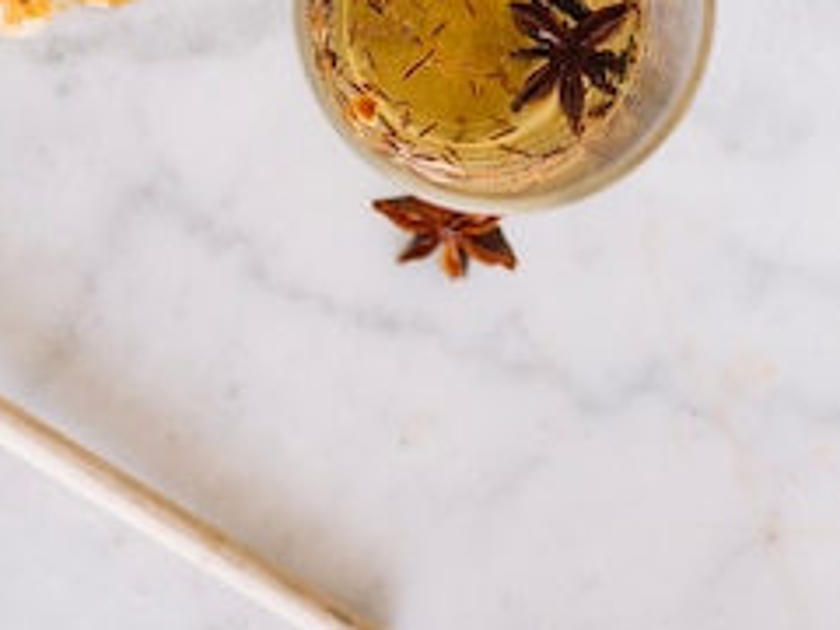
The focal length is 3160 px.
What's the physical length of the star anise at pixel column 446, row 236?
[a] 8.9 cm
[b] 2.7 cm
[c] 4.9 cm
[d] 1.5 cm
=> b
